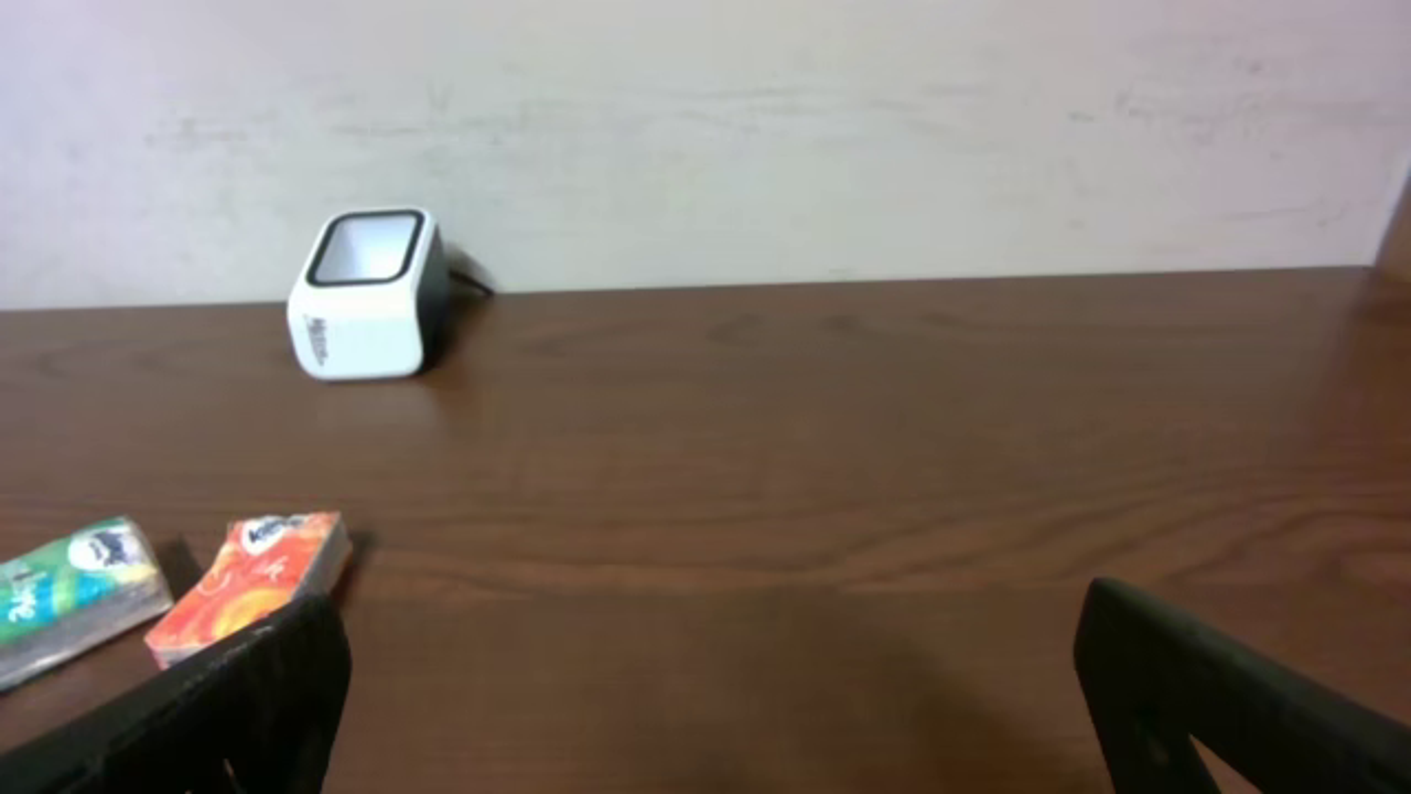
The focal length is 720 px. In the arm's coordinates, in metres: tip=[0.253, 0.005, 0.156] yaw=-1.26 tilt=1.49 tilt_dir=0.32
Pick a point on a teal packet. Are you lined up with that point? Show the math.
Teal packet: pixel (84, 585)
Going straight down, the gripper lands: below the image
Error right in the image ≈ -0.266 m
Error up in the image ≈ 0.153 m
Image right, in the arm's axes = (cos(yaw), sin(yaw)) = (cos(-1.26), sin(-1.26)) = (0.306, -0.952)
Image up, in the arm's axes = (-sin(yaw), cos(yaw)) = (0.952, 0.306)
Move = error right × image right + error up × image up = -0.266 × (0.306, -0.952) + 0.153 × (0.952, 0.306) = (0.064, 0.300) m
New position = tip + move = (0.253, 0.005) + (0.064, 0.300) = (0.317, 0.305) m
Distance to move = √(0.064² + 0.300²) = 0.307 m
Lined up (within 0.02 m)? 0.307 ≥ 0.02, so no
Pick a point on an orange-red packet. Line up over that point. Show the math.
Orange-red packet: pixel (281, 554)
Going straight down, the gripper lands: below the image
Error right in the image ≈ -0.188 m
Error up in the image ≈ 0.166 m
Image right, in the arm's axes = (cos(yaw), sin(yaw)) = (cos(-1.26), sin(-1.26)) = (0.306, -0.952)
Image up, in the arm's axes = (-sin(yaw), cos(yaw)) = (0.952, 0.306)
Move = error right × image right + error up × image up = -0.188 × (0.306, -0.952) + 0.166 × (0.952, 0.306) = (0.101, 0.230) m
New position = tip + move = (0.253, 0.005) + (0.101, 0.230) = (0.354, 0.235) m
Distance to move = √(0.101² + 0.230²) = 0.251 m
Lined up already (within 0.02 m)? 0.251 ≥ 0.02, so no
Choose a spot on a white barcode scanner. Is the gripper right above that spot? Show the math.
White barcode scanner: pixel (369, 298)
Going straight down, the gripper lands: below the image
Error right in the image ≈ -0.225 m
Error up in the image ≈ 0.375 m
Image right, in the arm's axes = (cos(yaw), sin(yaw)) = (cos(-1.26), sin(-1.26)) = (0.306, -0.952)
Image up, in the arm's axes = (-sin(yaw), cos(yaw)) = (0.952, 0.306)
Move = error right × image right + error up × image up = -0.225 × (0.306, -0.952) + 0.375 × (0.952, 0.306) = (0.288, 0.329) m
New position = tip + move = (0.253, 0.005) + (0.288, 0.329) = (0.541, 0.334) m
Distance to move = √(0.288² + 0.329²) = 0.437 m
Lined up (within 0.02 m)? 0.437 ≥ 0.02, so no
